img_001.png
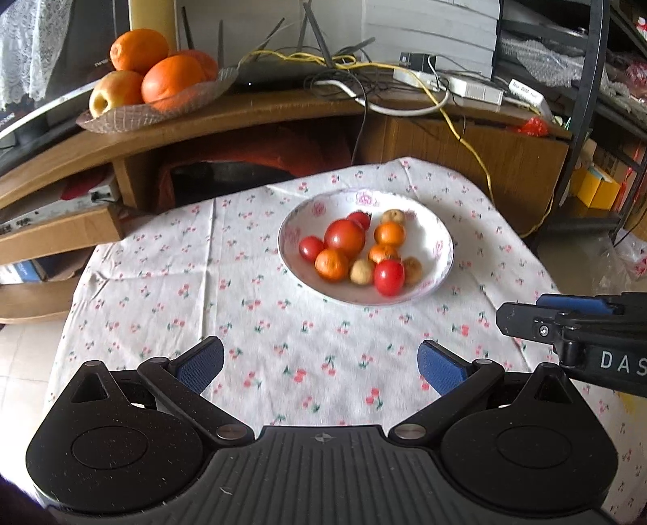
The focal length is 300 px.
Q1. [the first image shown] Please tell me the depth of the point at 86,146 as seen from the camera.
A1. roughly 300 millimetres

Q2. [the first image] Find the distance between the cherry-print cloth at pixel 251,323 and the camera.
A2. roughly 273 millimetres

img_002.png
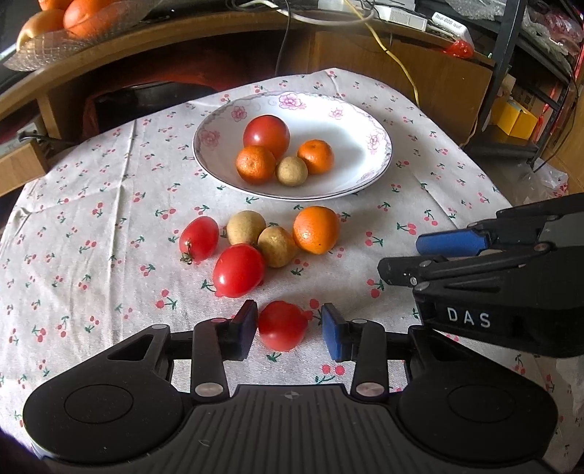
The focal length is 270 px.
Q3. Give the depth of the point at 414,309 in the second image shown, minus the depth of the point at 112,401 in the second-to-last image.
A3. 109 millimetres

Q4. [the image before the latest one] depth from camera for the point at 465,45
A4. roughly 568 millimetres

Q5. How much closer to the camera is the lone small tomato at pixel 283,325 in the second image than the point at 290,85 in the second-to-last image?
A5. 269 millimetres

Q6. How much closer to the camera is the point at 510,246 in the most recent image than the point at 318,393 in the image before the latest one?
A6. 100 millimetres

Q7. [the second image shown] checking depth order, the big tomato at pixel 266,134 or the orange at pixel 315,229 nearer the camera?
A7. the orange

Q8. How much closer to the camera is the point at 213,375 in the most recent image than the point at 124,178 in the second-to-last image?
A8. 283 millimetres

